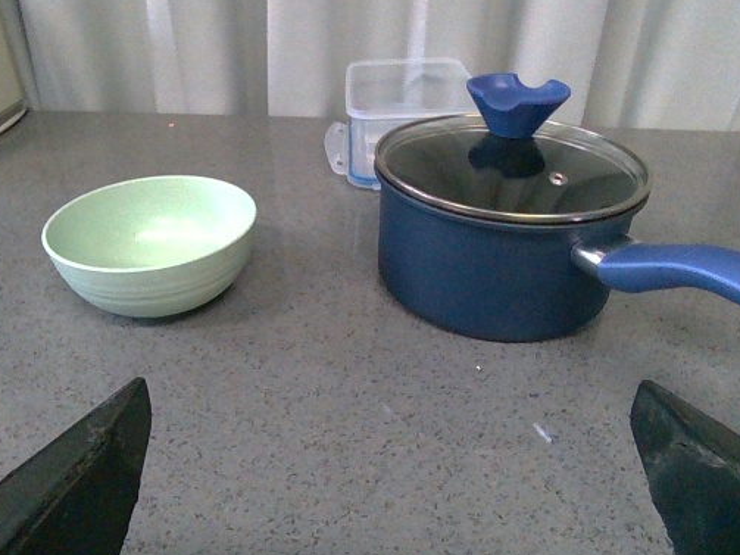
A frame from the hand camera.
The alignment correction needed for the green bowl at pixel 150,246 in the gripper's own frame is 14.3 centimeters left and 13.7 centimeters down.
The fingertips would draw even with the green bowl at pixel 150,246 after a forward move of 30.6 centimeters.
